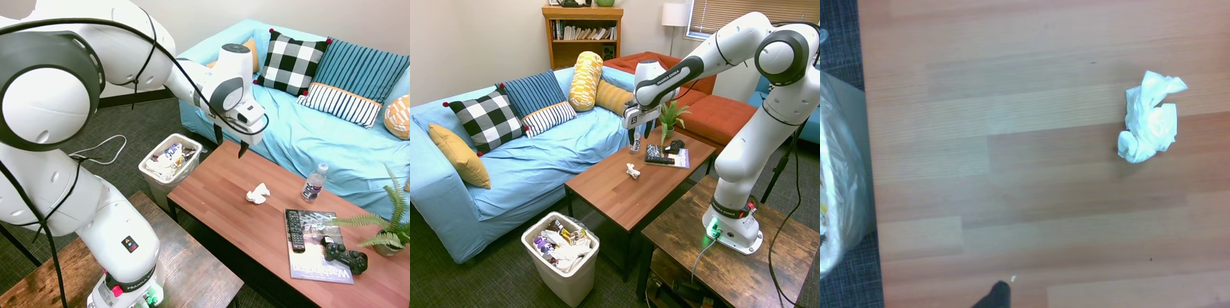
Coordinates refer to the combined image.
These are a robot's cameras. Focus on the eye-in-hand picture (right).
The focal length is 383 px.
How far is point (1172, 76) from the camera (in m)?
0.472
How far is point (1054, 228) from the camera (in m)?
0.468
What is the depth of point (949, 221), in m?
0.470
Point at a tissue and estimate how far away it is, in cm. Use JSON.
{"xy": [1150, 118], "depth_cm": 42.8}
